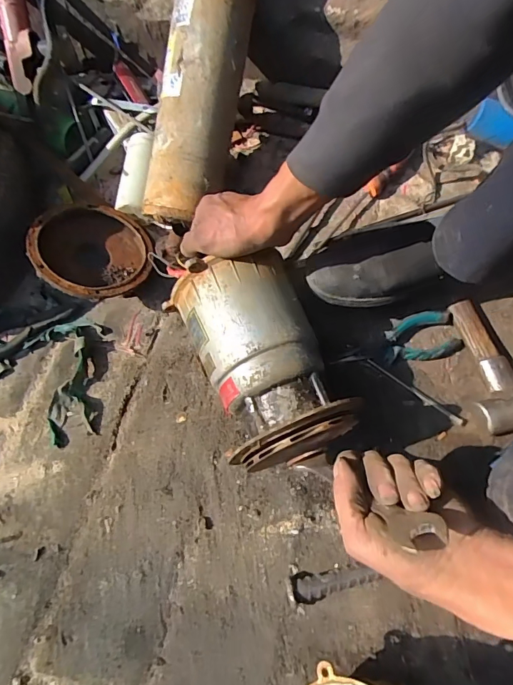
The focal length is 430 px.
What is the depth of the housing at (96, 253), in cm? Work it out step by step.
Edges: (26, 249), (153, 249)
Physical size across the view ≈ 16.6 cm
Apparent size = 153 - 26 = 127 px
Distance = focal length · physical size / apparent size = 430 · 16.6 / 127 = 56.2 cm
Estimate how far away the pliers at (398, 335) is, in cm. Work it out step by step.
Edges: (334, 362), (463, 347)
Physical size across the view ≈ 16.2 cm
Apparent size = √((463 - 334)² + (362 - 347)²) = 130 px
Distance = focal length · physical size / apparent size = 430 · 16.2 / 130 = 53.6 cm
